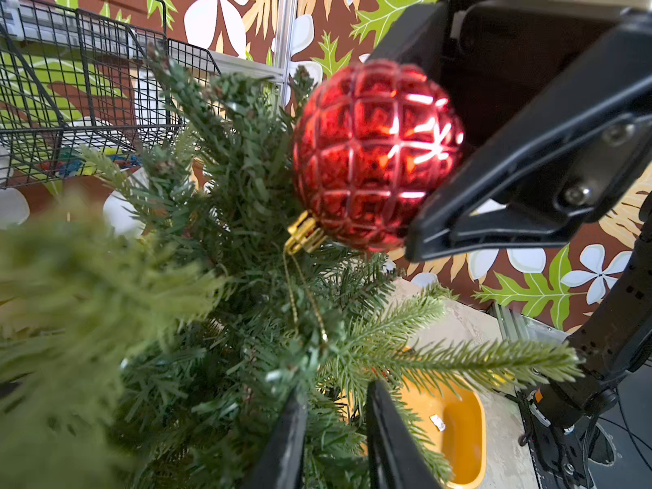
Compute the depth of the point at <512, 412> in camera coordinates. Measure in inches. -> 18.7 in
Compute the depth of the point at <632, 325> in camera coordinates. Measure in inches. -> 13.5 in
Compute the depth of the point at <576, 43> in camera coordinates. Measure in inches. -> 3.2 in
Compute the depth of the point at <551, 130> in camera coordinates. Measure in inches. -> 2.6 in
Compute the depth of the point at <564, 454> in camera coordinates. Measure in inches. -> 16.4 in
